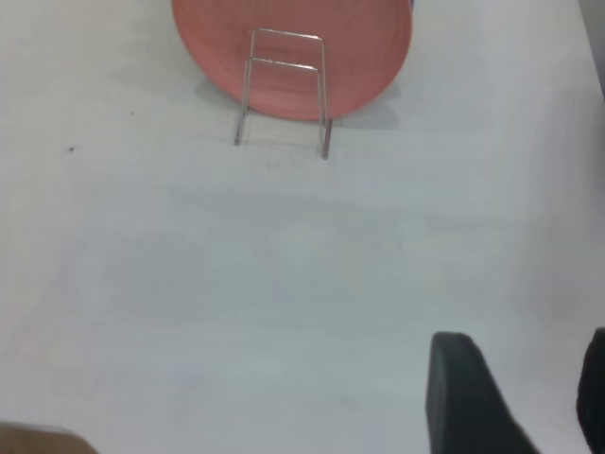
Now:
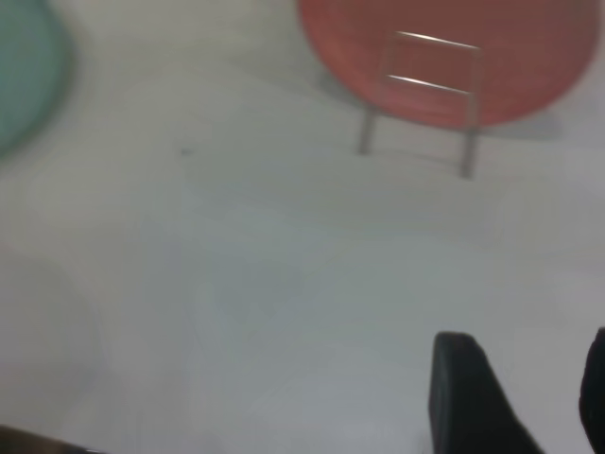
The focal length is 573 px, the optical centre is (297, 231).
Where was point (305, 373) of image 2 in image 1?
[195, 327]
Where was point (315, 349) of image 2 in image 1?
[203, 306]
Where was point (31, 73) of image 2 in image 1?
out of view
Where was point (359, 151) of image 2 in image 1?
[234, 143]
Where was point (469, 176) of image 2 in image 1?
[327, 159]
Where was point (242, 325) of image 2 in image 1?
[132, 293]
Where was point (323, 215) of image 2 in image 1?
[205, 195]
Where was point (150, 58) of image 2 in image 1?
[35, 73]
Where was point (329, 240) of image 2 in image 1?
[211, 215]
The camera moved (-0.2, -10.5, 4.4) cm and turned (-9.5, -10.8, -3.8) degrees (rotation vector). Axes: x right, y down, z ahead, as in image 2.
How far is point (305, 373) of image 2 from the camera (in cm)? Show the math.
Match in image 1: (195, 327)
Lens distortion: small
Corrected for the turn = (195, 327) rotated by (9.5, 10.8, 3.8) degrees = (302, 227)
Disparity in y = 227 - 373 = -146 px
Pixels from centre = 227 - 231 = -4 px
Depth = (focal length * move down - pixels from centre * move ahead) / disparity = (573 * (-10.5) - (-4) * 4.4) / (-146) = (-6016.5 - (-17.6)) / (-146) = -5998.9 / (-146) = 41.1 cm
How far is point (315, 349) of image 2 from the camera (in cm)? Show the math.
Match in image 1: (203, 306)
Lens distortion: small
Corrected for the turn = (203, 306) rotated by (9.5, 10.8, 3.8) degrees = (311, 207)
Disparity in y = 207 - 349 = -142 px
Pixels from centre = 207 - 231 = -24 px
Depth = (focal length * move down - pixels from centre * move ahead) / disparity = (573 * (-10.5) - (-24) * 4.4) / (-142) = (-6016.5 - (-105.6)) / (-142) = -5910.9 / (-142) = 41.6 cm
